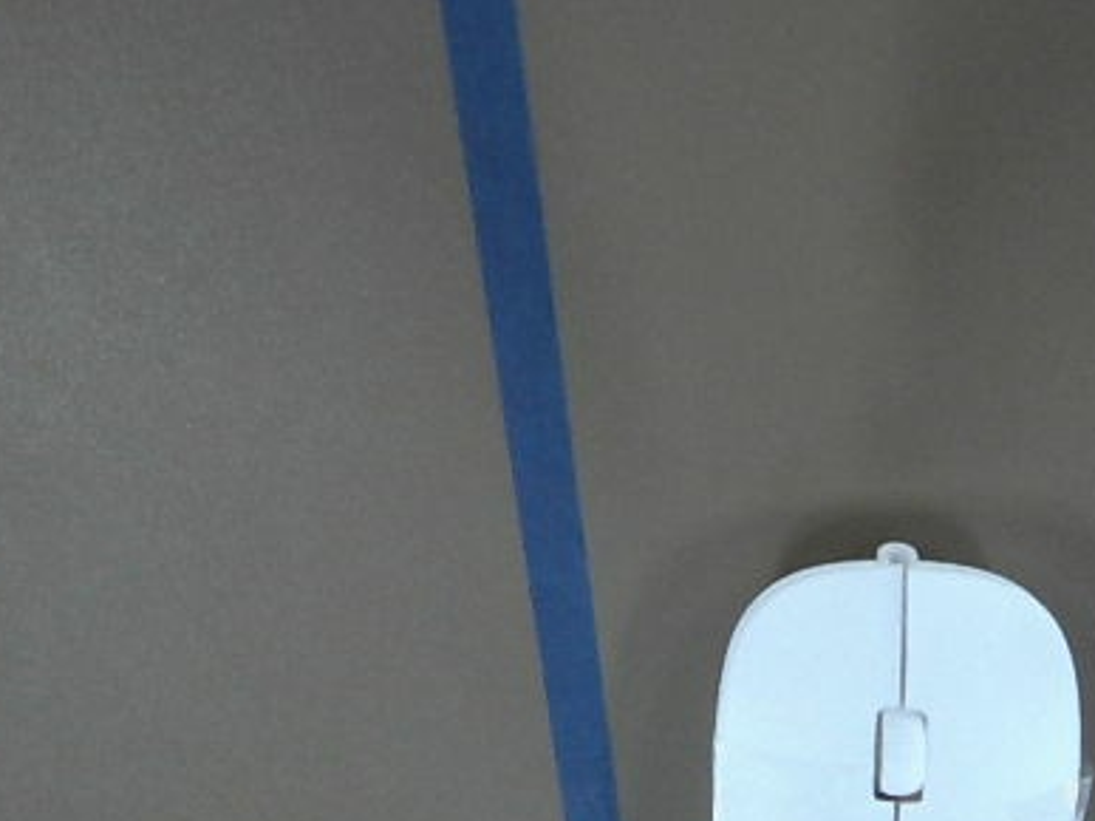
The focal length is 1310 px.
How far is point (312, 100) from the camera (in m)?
0.183
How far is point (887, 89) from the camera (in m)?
0.183
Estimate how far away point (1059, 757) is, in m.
0.209
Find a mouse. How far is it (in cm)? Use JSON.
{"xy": [895, 740], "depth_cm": 20.6}
